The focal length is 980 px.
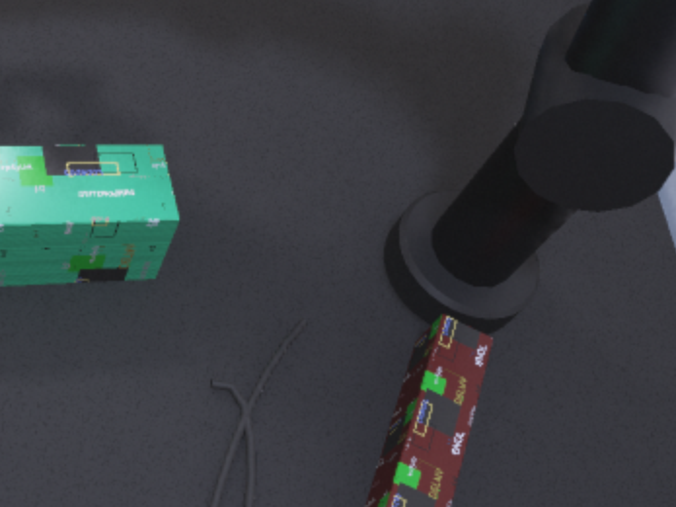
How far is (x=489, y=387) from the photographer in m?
0.739

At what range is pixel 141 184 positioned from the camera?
2.063ft

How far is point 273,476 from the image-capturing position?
0.634m

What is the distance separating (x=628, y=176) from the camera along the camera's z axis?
611 mm

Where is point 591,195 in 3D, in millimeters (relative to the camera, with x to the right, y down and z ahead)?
(148, -33, 629)

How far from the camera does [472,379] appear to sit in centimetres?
68.1

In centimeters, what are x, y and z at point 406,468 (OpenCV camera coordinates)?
(4.2, 13.5, 62.3)

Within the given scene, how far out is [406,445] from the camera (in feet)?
2.074

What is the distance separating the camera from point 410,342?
735 millimetres

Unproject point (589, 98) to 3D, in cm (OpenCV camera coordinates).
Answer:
(13.4, -8.3, 57.8)

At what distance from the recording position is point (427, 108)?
0.878m

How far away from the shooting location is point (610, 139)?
0.595 metres
